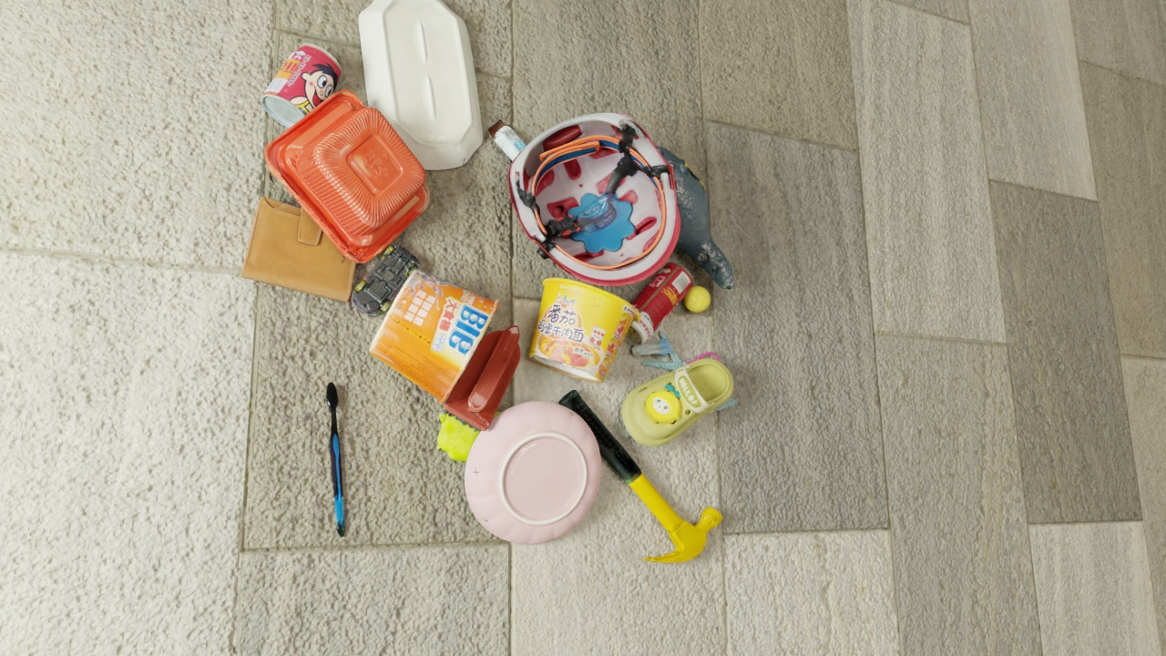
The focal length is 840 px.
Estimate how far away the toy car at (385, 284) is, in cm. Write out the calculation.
Edge pixels: (410, 252), (359, 312)
Real size across the line of sight ≈ 10.2 cm
Size in the image = √((410 - 359)² + (312 - 252)²) = 79 px
Depth = focal length · real size / size in the image = 840 · 10.2 / 79 = 108.5 cm
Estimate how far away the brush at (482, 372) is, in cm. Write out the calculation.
Edge pixels: (517, 326), (463, 421)
Real size across the line of sight ≈ 14.1 cm
Size in the image = √((517 - 463)² + (421 - 326)²) = 109 px
Depth = focal length · real size / size in the image = 840 · 14.1 / 109 = 108.7 cm
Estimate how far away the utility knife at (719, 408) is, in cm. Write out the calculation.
Edge pixels: (620, 419), (739, 403)
Real size across the line of sight ≈ 17.8 cm
Size in the image = √((739 - 620)² + (419 - 403)²) = 120 px
Depth = focal length · real size / size in the image = 840 · 17.8 / 120 = 124.6 cm
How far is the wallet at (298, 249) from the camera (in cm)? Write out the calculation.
Edge pixels: (249, 239), (355, 265)
Real size across the line of sight ≈ 13.7 cm
Size in the image = √((355 - 249)² + (265 - 239)²) = 109 px
Depth = focal length · real size / size in the image = 840 · 13.7 / 109 = 105.6 cm
